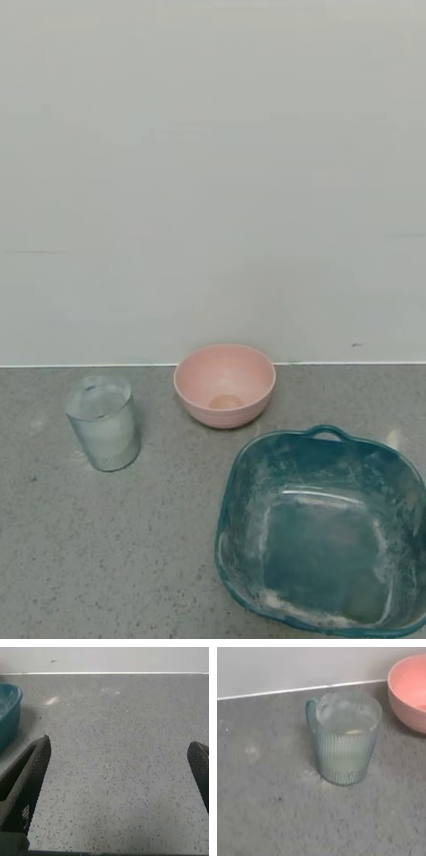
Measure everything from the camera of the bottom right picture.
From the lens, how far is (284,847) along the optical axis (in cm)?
46.5

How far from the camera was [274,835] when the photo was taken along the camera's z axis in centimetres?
47.5

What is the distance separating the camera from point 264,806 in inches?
19.88

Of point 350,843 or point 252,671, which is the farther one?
point 252,671

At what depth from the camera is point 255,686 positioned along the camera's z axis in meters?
0.661

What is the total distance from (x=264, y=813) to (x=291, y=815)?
0.118ft

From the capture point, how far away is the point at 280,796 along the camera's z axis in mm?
519

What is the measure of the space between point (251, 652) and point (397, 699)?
9.78 inches

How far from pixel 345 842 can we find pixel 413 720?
0.680 ft

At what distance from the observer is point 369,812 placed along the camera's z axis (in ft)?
1.660

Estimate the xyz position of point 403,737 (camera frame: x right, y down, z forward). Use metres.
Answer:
(0.123, -0.021, 0.604)

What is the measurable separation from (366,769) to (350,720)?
74 millimetres

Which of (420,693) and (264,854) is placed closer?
(264,854)

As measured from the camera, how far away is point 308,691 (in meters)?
0.680

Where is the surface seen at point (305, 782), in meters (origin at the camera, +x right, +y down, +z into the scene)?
(-0.025, 0.045, 0.537)

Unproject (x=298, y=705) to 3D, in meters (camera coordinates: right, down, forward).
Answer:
(-0.042, -0.080, 0.656)

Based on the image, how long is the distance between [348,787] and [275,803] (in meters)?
0.105

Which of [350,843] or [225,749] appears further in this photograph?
[225,749]

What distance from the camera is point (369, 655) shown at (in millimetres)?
662

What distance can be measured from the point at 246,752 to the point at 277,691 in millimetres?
155

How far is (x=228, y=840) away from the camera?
1.532 feet
